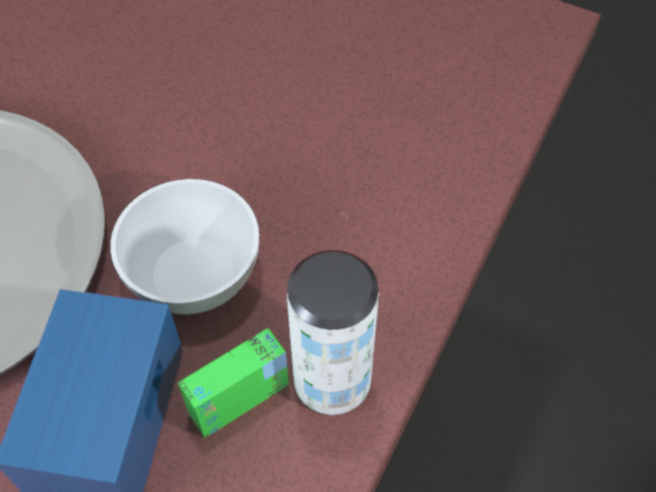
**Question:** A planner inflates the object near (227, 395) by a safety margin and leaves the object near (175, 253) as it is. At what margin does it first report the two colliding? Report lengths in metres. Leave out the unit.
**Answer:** 0.044

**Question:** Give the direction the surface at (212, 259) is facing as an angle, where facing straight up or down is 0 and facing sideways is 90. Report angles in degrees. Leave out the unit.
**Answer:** 0

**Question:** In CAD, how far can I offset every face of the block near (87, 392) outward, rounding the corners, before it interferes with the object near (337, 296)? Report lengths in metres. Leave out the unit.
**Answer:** 0.083

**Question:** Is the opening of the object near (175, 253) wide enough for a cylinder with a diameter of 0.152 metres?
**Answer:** Nope.

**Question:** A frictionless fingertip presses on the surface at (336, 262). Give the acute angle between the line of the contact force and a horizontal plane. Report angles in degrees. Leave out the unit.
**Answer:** 90

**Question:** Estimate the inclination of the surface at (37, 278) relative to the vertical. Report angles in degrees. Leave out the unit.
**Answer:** 90

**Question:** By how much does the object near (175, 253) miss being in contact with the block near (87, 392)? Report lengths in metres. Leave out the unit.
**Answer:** 0.012

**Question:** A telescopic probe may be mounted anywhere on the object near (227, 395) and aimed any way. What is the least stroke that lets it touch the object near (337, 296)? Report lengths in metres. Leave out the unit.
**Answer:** 0.004

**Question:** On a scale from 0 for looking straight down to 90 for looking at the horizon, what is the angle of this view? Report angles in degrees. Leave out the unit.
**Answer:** 33

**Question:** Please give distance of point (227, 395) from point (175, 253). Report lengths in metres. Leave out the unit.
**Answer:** 0.148

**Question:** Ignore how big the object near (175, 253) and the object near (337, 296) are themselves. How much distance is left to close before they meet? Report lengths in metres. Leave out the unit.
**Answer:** 0.058

